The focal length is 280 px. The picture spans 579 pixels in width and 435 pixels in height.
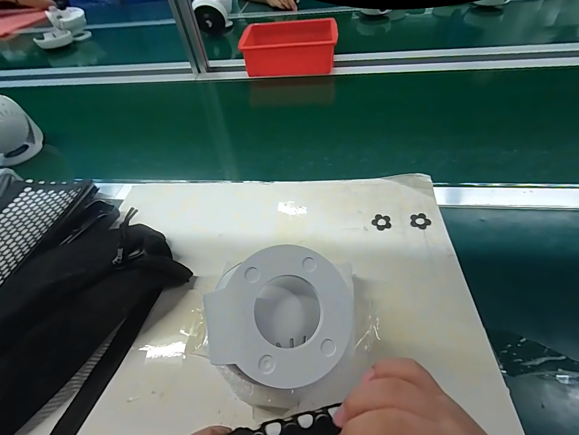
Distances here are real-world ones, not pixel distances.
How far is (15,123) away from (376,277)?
0.694 m

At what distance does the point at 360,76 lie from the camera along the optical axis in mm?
683

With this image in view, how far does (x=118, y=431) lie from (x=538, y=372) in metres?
0.407

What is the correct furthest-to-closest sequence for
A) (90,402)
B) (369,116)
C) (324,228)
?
(369,116) → (324,228) → (90,402)

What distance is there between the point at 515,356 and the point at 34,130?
0.860m

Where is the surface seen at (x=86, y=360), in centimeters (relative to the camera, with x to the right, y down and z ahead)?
(-21.9, 15.4, 29.7)

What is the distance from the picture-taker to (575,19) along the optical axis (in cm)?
97.5

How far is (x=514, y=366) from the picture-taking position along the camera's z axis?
0.887 feet

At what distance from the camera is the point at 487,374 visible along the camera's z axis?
0.883 feet

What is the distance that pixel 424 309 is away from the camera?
12.25 inches

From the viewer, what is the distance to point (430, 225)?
38.0 cm

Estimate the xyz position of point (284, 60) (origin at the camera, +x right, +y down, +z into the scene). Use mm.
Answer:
(-13, -384, 672)

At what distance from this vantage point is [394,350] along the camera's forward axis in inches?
11.21

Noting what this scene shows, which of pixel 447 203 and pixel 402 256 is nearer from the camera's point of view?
pixel 402 256

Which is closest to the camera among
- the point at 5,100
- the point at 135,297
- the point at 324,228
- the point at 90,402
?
the point at 90,402

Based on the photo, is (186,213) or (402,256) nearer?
(402,256)

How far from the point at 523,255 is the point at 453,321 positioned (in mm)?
139

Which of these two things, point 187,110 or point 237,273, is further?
point 187,110

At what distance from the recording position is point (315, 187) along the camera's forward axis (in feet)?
1.451

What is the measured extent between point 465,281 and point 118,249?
1.347ft

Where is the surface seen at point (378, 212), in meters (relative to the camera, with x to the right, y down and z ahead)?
(0.131, -0.007, 0.402)

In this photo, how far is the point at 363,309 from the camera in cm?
31.1

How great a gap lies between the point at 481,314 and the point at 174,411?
1.106 ft
